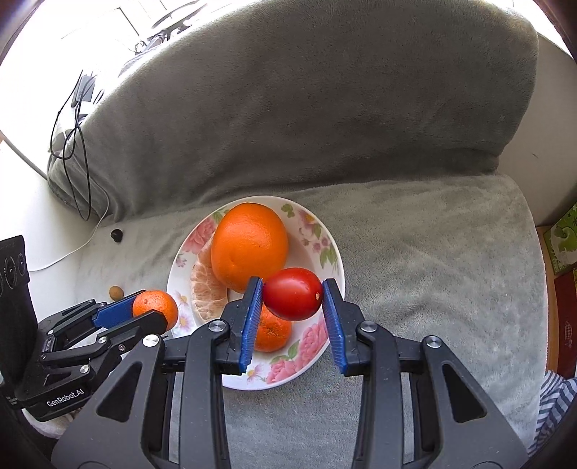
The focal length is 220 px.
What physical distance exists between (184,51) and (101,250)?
43.4cm

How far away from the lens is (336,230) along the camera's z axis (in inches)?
8.18

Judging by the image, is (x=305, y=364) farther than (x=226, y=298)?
No

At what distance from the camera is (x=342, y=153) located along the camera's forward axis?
0.696 ft

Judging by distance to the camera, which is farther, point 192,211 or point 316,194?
point 192,211

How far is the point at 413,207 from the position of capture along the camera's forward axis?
19.1 cm

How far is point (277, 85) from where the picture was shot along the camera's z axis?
0.157 meters

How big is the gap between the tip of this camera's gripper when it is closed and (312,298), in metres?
0.023

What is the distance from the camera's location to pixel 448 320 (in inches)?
5.46

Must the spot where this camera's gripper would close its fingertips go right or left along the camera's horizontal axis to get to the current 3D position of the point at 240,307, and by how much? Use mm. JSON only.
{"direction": "left", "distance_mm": 22}

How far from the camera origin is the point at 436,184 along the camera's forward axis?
7.65 inches

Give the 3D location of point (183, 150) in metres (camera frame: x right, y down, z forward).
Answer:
(-0.126, -0.091, 0.233)

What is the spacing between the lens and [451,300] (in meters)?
0.144

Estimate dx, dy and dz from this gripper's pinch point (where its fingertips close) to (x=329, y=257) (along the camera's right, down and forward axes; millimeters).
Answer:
(30, -13, 43)

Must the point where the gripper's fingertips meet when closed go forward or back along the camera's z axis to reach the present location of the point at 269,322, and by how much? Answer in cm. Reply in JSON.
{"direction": "forward", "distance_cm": 2.6}

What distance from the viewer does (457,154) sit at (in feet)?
0.593

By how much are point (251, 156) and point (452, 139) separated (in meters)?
0.215

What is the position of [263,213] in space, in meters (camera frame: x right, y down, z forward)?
(-0.020, -0.011, 0.175)

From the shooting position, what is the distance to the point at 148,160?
0.803 feet

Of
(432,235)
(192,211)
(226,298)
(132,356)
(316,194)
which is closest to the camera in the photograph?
(132,356)

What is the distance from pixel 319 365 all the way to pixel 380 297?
0.077m

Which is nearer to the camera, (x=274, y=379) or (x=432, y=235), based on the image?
(x=274, y=379)

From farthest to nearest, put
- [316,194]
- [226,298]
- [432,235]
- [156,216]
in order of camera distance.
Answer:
1. [156,216]
2. [316,194]
3. [226,298]
4. [432,235]

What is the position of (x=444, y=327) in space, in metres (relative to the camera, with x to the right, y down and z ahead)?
(0.129, 0.084, 0.137)

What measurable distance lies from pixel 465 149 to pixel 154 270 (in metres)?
0.414

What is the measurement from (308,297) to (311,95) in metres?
0.156

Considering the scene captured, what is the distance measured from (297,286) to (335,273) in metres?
0.063
